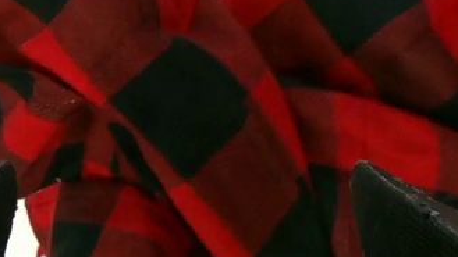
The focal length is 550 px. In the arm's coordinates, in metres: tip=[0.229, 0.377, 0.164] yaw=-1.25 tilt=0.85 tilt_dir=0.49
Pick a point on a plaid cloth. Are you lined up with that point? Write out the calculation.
Plaid cloth: at (184, 100)
Spot straight below the gripper: (204, 152)
Error right in the image ≈ -0.007 m
Error up in the image ≈ 0.017 m
Image right, in the arm's axes = (cos(yaw), sin(yaw)) = (cos(-1.25), sin(-1.25)) = (0.315, -0.949)
Image up, in the arm's axes = (-sin(yaw), cos(yaw)) = (0.949, 0.315)
Move = error right × image right + error up × image up = -0.007 × (0.315, -0.949) + 0.017 × (0.949, 0.315) = (0.014, 0.012) m
Goal = tip + move = (0.229, 0.377) + (0.014, 0.012) = (0.243, 0.389) m
Distance to move = √(0.014² + 0.012²) = 0.018 m
Lined up (within 0.02 m)? 0.018 < 0.02, so yes
